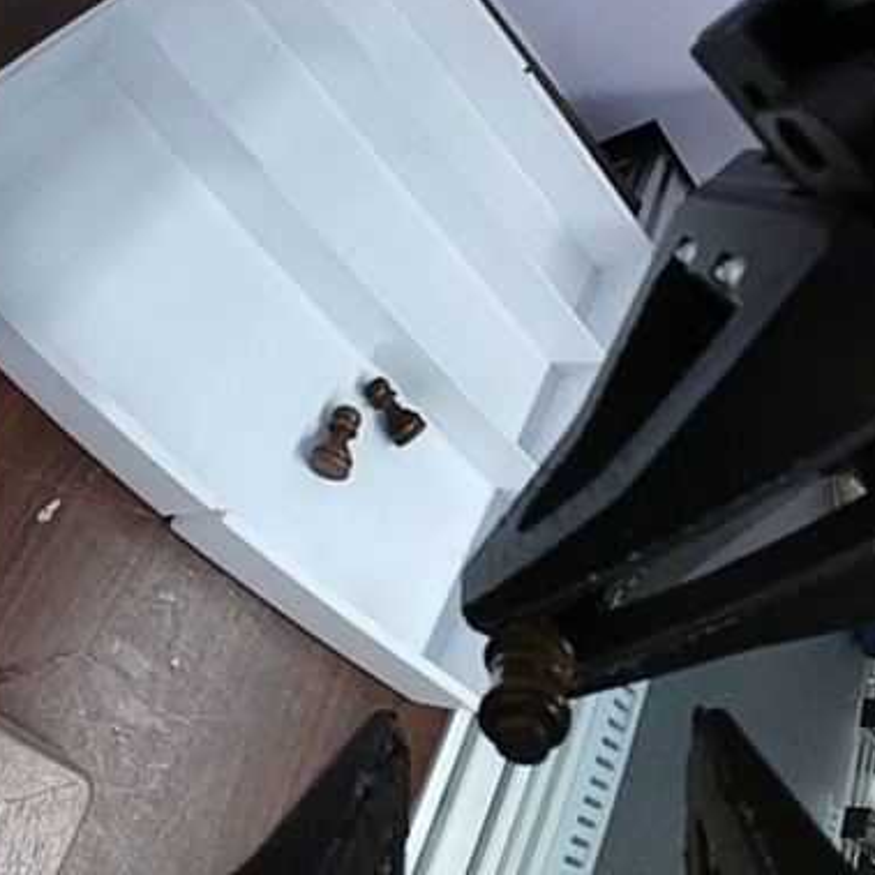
Q1. From the tips of the fingers, how far is it to the white tray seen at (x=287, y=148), in centimeters?
A1. From the fingertips, the distance to the white tray comes to 26.2cm.

